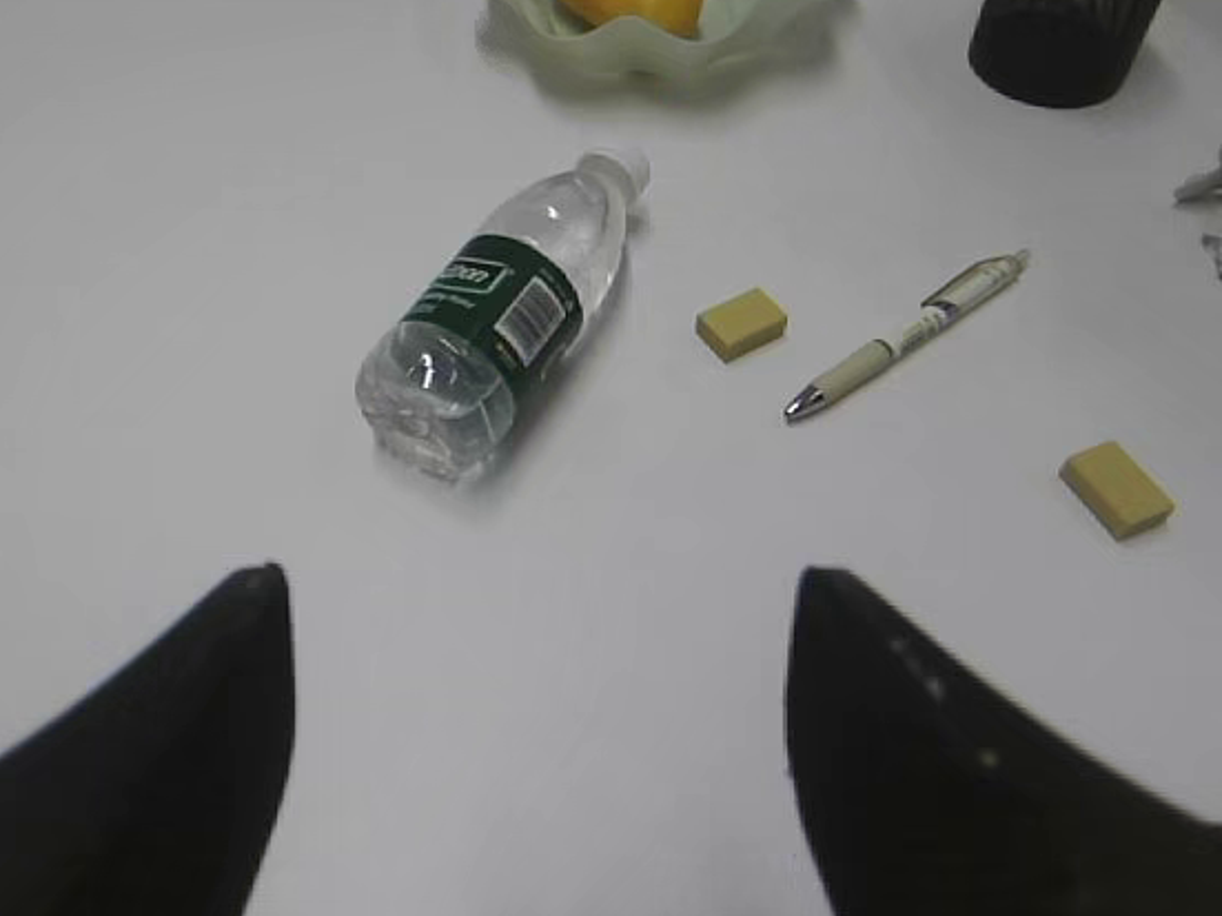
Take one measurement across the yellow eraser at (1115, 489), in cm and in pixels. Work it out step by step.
Real size ≈ 2.5 cm
Edges: (1091, 511), (1140, 467)
Size in the image = √((1140 − 1091)² + (511 − 467)²) = 66 px
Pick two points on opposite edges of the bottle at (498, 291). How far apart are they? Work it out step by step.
Real size ≈ 5.6 cm
Edges: (454, 259), (571, 344)
Size in the image = √((571 − 454)² + (344 − 259)²) = 145 px
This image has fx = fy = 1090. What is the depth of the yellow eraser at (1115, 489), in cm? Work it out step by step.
Depth = focal length × real size / size in the image = 1090 × 2.5 / 66 = 41.3 cm
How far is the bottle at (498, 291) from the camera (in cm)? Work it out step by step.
Depth = focal length × real size / size in the image = 1090 × 5.6 / 145 = 42.1 cm
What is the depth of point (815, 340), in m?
0.462
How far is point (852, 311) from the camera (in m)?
0.473
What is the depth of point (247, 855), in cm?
10.4
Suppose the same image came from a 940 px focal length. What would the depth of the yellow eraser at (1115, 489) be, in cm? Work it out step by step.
Depth = focal length × real size / size in the image = 940 × 2.5 / 66 = 35.6 cm
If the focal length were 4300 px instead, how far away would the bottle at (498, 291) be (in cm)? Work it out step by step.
Depth = focal length × real size / size in the image = 4300 × 5.6 / 145 = 166.1 cm
